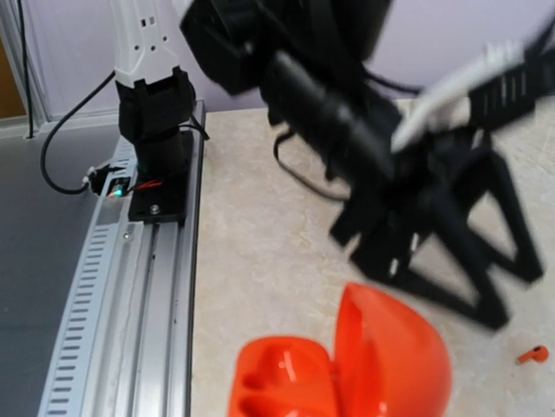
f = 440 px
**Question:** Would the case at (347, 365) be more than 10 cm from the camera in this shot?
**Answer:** No

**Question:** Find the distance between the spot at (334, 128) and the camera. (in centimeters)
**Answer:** 25.3 cm

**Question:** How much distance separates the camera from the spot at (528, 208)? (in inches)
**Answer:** 20.0 in

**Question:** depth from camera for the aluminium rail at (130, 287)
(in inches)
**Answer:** 17.2 in

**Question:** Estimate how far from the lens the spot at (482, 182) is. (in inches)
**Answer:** 9.7 in

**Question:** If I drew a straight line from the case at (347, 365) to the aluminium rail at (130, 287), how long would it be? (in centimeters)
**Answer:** 39.2 cm

